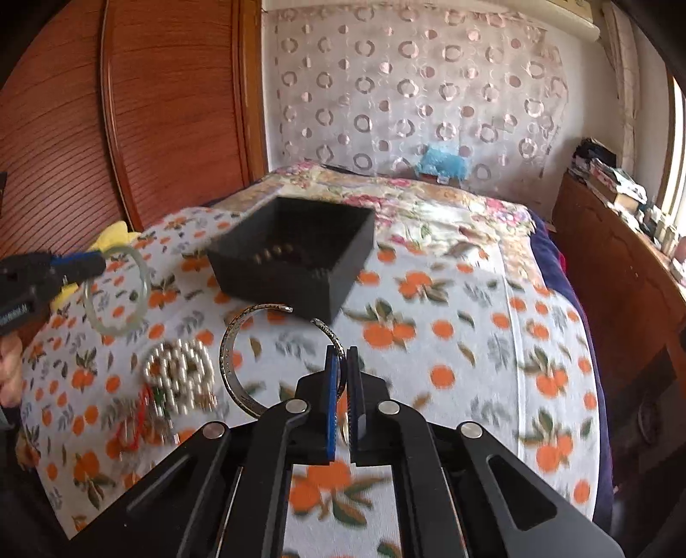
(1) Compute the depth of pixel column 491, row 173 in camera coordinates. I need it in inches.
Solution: 63.2 inches.
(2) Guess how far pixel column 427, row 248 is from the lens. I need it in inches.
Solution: About 32.8 inches.
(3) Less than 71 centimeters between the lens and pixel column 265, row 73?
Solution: no
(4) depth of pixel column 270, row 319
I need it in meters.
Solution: Maybe 0.233 meters.
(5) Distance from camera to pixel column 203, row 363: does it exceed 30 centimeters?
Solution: no
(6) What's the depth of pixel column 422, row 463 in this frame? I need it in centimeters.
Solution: About 5.2 centimeters.
